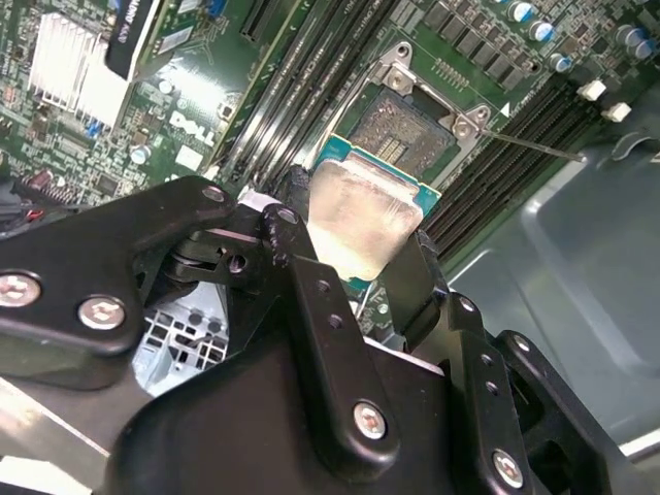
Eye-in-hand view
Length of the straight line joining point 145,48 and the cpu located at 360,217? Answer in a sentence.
The distance is about 0.095 m.
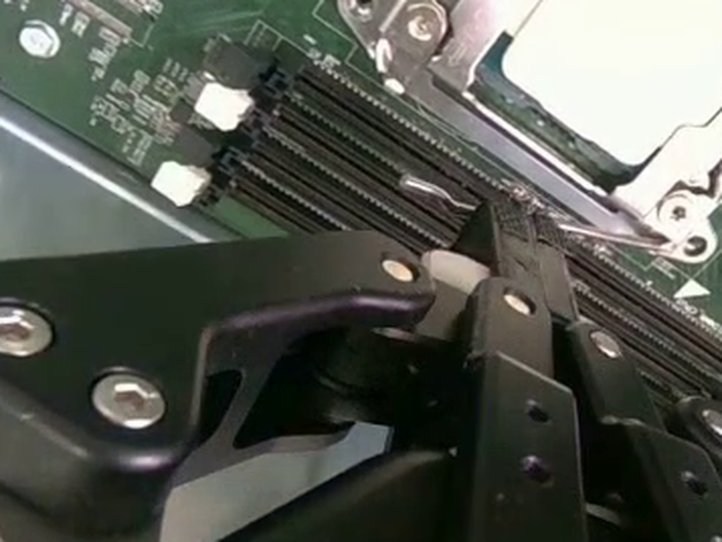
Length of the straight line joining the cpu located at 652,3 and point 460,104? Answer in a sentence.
The distance is about 0.044 m.
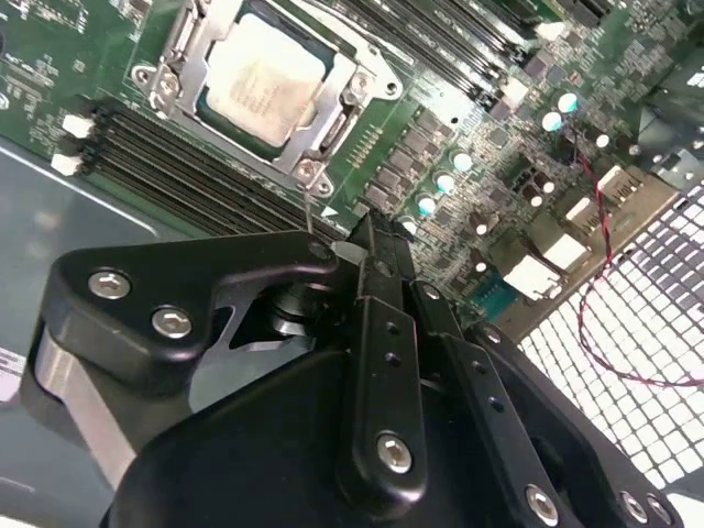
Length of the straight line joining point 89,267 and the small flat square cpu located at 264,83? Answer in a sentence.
The distance is about 0.136 m.
